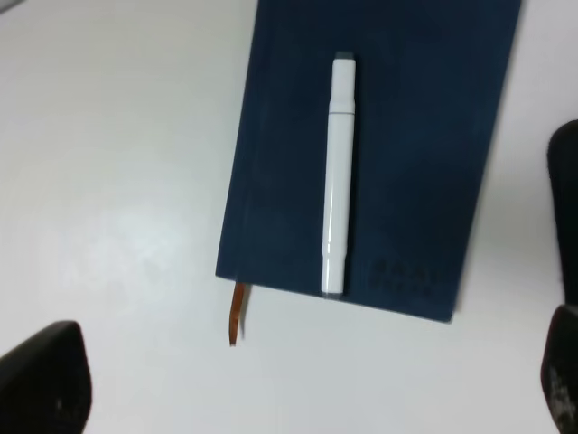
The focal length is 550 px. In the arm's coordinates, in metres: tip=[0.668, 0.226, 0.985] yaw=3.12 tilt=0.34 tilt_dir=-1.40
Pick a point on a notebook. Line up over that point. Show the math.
Notebook: at (432, 56)
Going straight down, the gripper lands at: (321, 245)
Offset right in the image ≈ 0.068 m
Offset up in the image ≈ 0.115 m
Image right, in the arm's axes = (cos(yaw), sin(yaw)) = (cos(3.12), sin(3.12)) = (-1.000, 0.022)
Image up, in the arm's axes = (-sin(yaw), cos(yaw)) = (-0.022, -1.000)
Move = offset right × image right + offset up × image up = 0.068 × (-1.000, 0.022) + 0.115 × (-0.022, -1.000) = (-0.071, -0.114) m
Goal = tip + move = (0.668, 0.226) + (-0.071, -0.114) = (0.597, 0.112) m
Length of the move = √((-0.071)² + (-0.114)²) = 0.134 m
Lined up before the move (within 0.02 m)? 0.134 ≥ 0.02, so no
